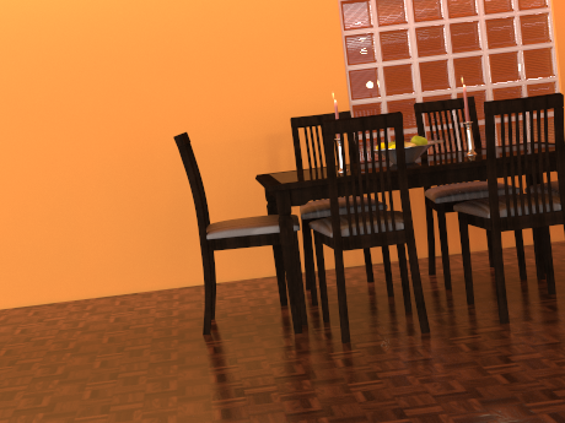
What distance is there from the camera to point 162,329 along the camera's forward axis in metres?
4.52

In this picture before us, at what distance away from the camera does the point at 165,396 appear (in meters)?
3.47

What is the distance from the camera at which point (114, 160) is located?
542 cm

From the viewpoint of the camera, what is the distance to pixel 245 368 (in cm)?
372

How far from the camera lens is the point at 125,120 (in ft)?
17.8

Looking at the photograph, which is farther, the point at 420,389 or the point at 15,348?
the point at 15,348

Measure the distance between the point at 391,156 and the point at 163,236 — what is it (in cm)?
154

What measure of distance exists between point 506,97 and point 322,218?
1764mm

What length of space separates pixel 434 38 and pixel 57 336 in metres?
2.41

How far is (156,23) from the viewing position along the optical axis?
5383 millimetres

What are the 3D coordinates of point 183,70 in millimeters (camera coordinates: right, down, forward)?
(-496, -708, 5415)

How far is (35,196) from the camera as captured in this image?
17.7ft

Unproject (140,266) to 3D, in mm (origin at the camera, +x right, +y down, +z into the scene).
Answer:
(-717, 279, 5489)

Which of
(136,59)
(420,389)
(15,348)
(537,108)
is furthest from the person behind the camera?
(136,59)

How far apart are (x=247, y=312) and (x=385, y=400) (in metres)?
1.59

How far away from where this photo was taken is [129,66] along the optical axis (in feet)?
17.7

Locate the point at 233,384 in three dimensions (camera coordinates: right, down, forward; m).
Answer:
(-0.16, 0.56, 3.53)

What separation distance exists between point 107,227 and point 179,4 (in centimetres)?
118

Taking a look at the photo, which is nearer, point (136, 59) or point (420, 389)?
point (420, 389)

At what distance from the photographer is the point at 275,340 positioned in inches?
161

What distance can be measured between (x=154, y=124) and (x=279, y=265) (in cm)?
116

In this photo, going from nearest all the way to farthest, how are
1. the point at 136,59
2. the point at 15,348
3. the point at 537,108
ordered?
the point at 537,108 → the point at 15,348 → the point at 136,59

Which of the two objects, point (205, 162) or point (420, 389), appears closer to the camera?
point (420, 389)
